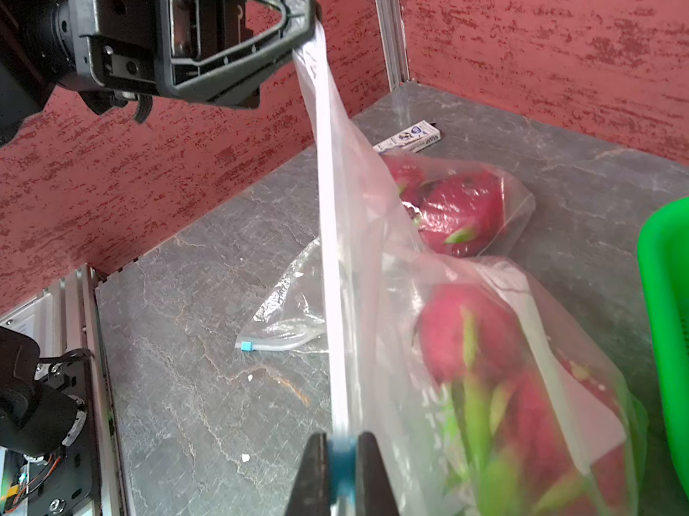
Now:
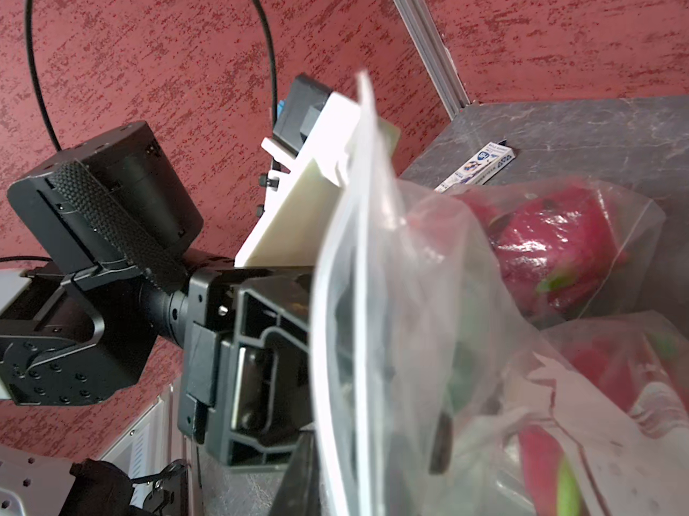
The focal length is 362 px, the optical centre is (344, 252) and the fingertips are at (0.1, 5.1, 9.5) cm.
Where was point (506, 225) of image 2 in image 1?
[436, 188]
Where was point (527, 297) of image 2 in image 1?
[438, 243]
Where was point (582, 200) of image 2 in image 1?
[491, 182]
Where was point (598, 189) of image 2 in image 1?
[502, 177]
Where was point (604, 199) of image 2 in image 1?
[504, 186]
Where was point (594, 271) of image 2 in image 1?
[486, 234]
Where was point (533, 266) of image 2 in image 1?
[448, 222]
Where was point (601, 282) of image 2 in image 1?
[488, 243]
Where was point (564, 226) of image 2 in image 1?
[475, 197]
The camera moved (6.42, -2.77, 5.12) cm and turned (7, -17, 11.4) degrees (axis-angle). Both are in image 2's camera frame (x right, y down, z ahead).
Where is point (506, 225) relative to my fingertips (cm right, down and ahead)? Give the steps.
In image 1: (436, 188)
Lens distortion: small
Corrected for the turn = (436, 188) rotated by (-7, 17, -11.4) degrees = (548, 198)
Parallax in x = 548 - 506 = 42 px
Pixels from centre = 548 - 344 = 204 px
Depth = (focal length * move right - pixels from centre * move ahead) / parallax = (362 * 6.42 - 204 * 5.12) / 42 = (2324.04 - 1044.48) / 42 = 1279.56 / 42 = 30.5 cm
Right of the camera = (x - centre x) * depth / focal length = (506 - 344) * 30.5 / 362 = 13.6 cm
Down from the camera = (y - centre y) * depth / focal length = (225 - 252) * 30.5 / 362 = -2.3 cm
From the fingertips = (right, down, depth) - fingertips = (13.6, -2.3, 30.5) - (0.1, 5.1, 9.5) = (13.5, -7.4, 21.0) cm
Between the fingers? no
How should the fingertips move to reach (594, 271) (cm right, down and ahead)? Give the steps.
In image 1: (486, 234)
Lens distortion: small, but non-square pixels can throw off triangulation
Depth ~ 27.1 cm
Right of the camera = (x - centre x) * depth / focal length = (594 - 344) * 27.1 / 362 = 18.7 cm
Down from the camera = (y - centre y) * depth / focal length = (271 - 252) * 27.1 / 362 = 1.4 cm
From the fingertips = (right, down, depth) - fingertips = (18.7, 1.4, 27.1) - (0.1, 5.1, 9.5) = (18.6, -3.7, 17.6) cm
Between the fingers? no
